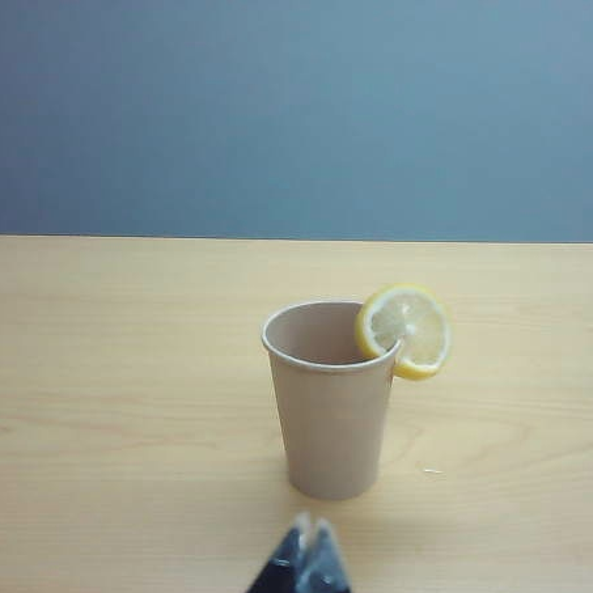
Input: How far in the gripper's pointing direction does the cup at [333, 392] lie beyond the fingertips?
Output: 17.1 centimeters.
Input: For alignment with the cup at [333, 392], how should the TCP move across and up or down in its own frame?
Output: Left 0.7 centimeters; down 9.4 centimeters.
